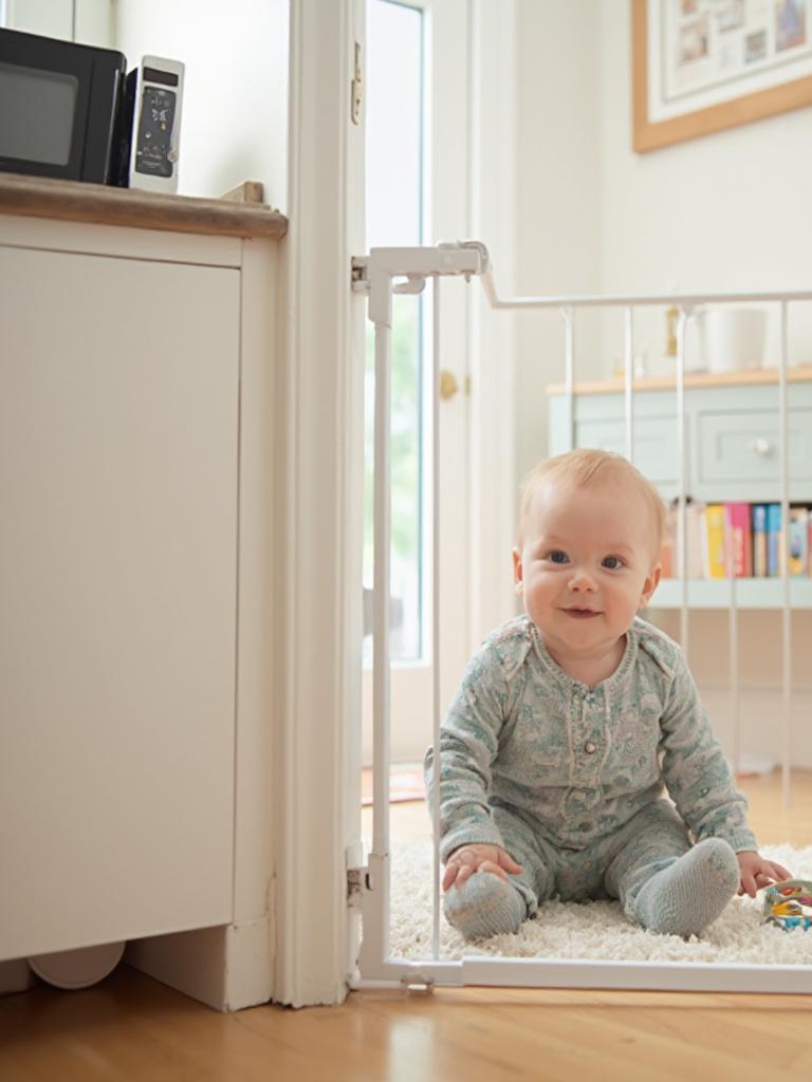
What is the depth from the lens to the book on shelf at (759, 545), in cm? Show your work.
Edges: (759, 504), (759, 577)
Physical size across the view ~ 16.7 cm
Size in pixels = 577 - 504 = 73 px
Focal length ~ 1200 px
Distance from the camera = focal length * physical size / size in pixels = 1200 * 16.7 / 73 = 274.5 cm
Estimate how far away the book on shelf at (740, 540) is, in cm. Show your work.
Edges: (738, 503), (740, 577)
Physical size across the view ~ 17.3 cm
Size in pixels = sqrt((740 - 738)**2 + (577 - 503)**2) = 74 px
Distance from the camera = focal length * physical size / size in pixels = 1200 * 17.3 / 74 = 280.5 cm
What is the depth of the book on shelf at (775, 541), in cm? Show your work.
Edges: (774, 504), (774, 577)
Physical size across the view ~ 16.6 cm
Size in pixels = 577 - 504 = 73 px
Distance from the camera = focal length * physical size / size in pixels = 1200 * 16.6 / 73 = 272.9 cm
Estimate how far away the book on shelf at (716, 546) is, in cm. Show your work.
Edges: (714, 504), (716, 578)
Physical size across the view ~ 17.3 cm
Size in pixels = sqrt((716 - 714)**2 + (578 - 504)**2) = 74 px
Distance from the camera = focal length * physical size / size in pixels = 1200 * 17.3 / 74 = 280.5 cm
